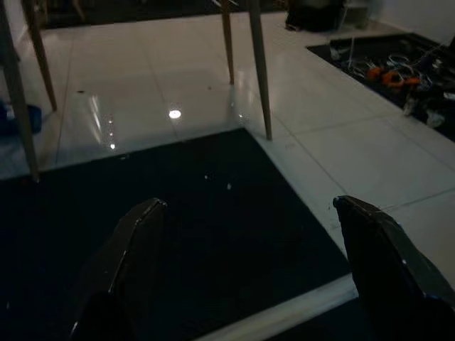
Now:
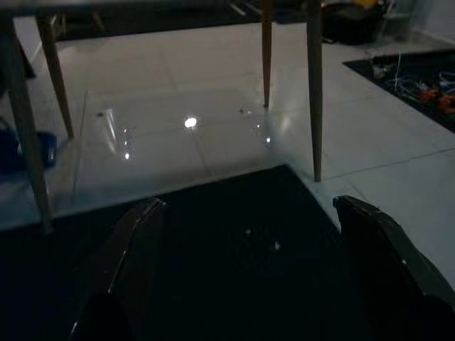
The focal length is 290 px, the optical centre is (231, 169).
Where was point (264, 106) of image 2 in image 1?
[230, 83]
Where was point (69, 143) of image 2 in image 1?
[53, 114]
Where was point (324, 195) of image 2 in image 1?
[274, 151]
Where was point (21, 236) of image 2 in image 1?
[13, 184]
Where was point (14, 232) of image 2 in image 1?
[7, 182]
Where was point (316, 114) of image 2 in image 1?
[261, 79]
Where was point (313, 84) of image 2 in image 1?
[257, 53]
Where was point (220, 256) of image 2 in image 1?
[181, 195]
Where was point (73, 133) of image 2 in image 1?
[57, 106]
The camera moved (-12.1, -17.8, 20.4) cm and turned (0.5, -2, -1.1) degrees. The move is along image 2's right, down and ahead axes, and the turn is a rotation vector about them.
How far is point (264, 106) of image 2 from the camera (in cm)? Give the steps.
Match in image 1: (230, 83)
Lens distortion: small
Without the rotation = (230, 83) rotated by (-0.5, 2, 1.1) degrees = (242, 86)
Shift in x = 242 - 264 = -22 px
Pixels from centre = 242 - 231 = 11 px
Depth = (focal length · move right - pixels from centre · move ahead) / shift = (290 · (-12.1) - 11 · 20.4) / (-22) = (-3509 - 224.4) / (-22) = -3733.4 / (-22) = 169.7 cm
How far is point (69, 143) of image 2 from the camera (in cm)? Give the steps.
Match in image 1: (53, 114)
Lens distortion: small
Without the rotation = (53, 114) rotated by (-0.5, 2, 1.1) degrees = (68, 114)
Shift in y = 114 - 143 = -29 px
Pixels from centre = 114 - 169 = -55 px
Depth = (focal length · move down - pixels from centre · move ahead) / shift = (290 · (-17.8) - (-55) · 20.4) / (-29) = (-5162 - (-1122)) / (-29) = -4040 / (-29) = 139.3 cm
